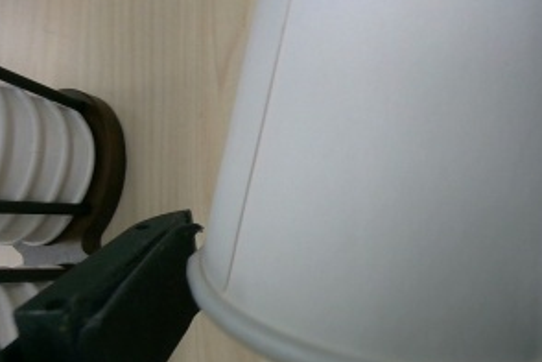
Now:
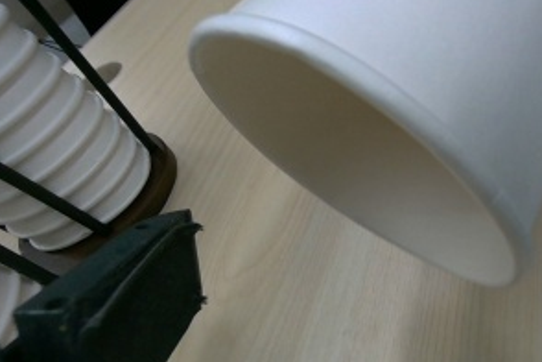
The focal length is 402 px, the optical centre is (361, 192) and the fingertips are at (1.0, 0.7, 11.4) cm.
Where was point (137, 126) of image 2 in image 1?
[49, 90]
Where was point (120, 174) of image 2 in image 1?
[65, 151]
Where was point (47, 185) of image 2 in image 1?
out of view
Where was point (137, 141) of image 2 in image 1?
[59, 106]
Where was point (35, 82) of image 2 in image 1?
out of view
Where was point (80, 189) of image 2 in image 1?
[34, 184]
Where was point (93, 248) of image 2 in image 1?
[82, 227]
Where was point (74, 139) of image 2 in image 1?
out of view
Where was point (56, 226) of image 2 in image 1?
[35, 224]
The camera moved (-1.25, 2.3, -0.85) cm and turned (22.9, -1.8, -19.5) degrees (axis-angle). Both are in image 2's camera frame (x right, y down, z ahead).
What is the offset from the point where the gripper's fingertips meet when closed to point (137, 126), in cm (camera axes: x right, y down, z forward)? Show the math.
Same point in image 1: (49, 90)
Lens distortion: small
Without the rotation = (49, 90) rotated by (-22.9, 1.8, 19.5) degrees = (109, 162)
Disparity in y = 162 - 126 = 36 px
Pixels from centre = 162 - 192 = -30 px
Depth = (focal length * move down - pixels from centre * move ahead) / disparity = (402 * 2.3 - (-30) * (-0.85)) / 36 = (924.6 - 25.5) / 36 = 899.1 / 36 = 25.0 cm
Right of the camera: about -14.1 cm
Down from the camera: about -4.1 cm
From the fingertips = (right, down, depth) - fingertips = (-14.1, -4.1, 25.0) - (1.0, 0.7, 11.4) = (-15.1, -4.8, 13.6) cm
Between the fingers? no
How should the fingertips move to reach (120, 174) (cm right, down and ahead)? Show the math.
Same point in image 1: (65, 151)
Lens distortion: small
Without the rotation = (65, 151) rotated by (-22.9, 1.8, 19.5) degrees = (89, 217)
Disparity in y = 217 - 174 = 43 px
Pixels from centre = 217 - 192 = 25 px
Depth = (focal length * move down - pixels from centre * move ahead) / disparity = (402 * 2.3 - 25 * (-0.85)) / 43 = (924.6 - (-21.25)) / 43 = 945.85 / 43 = 22.0 cm
Right of the camera = (x - centre x) * depth / focal length = (120 - 361) * 22.0 / 402 = -13.2 cm
Down from the camera = (y - centre y) * depth / focal length = (174 - 192) * 22.0 / 402 = -1.0 cm
From the fingertips = (right, down, depth) - fingertips = (-13.2, -1.0, 22.0) - (1.0, 0.7, 11.4) = (-14.2, -1.7, 10.6) cm
Between the fingers? no
